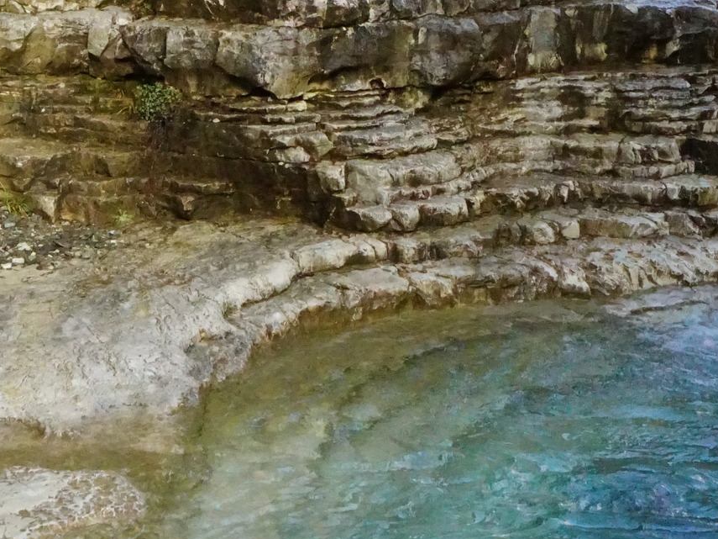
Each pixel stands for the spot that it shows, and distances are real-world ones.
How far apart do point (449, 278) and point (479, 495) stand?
1.37 meters

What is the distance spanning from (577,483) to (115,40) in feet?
9.57

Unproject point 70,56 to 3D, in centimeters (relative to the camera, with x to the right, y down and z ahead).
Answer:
(-132, -97, 643)

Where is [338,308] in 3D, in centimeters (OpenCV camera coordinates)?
(-9, 15, 574)

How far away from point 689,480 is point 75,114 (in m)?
3.11

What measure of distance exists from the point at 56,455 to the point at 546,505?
159cm

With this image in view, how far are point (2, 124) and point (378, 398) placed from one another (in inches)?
92.6

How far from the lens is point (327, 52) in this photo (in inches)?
244

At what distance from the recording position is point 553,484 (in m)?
4.84

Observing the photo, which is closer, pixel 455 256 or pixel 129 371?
pixel 129 371

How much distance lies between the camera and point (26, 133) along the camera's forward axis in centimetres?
644

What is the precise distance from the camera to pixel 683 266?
20.2 feet

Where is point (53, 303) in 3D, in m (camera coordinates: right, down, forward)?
(-1.17, 0.13, 5.43)

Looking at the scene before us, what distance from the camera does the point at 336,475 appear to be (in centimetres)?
482

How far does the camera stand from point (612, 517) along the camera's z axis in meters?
4.69

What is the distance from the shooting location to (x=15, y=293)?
18.2ft

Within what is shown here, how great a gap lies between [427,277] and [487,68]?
1.10 meters

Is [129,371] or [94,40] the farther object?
[94,40]

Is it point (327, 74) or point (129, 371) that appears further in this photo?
point (327, 74)

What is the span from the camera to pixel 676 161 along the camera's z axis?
6547 millimetres

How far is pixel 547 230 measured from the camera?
6236mm
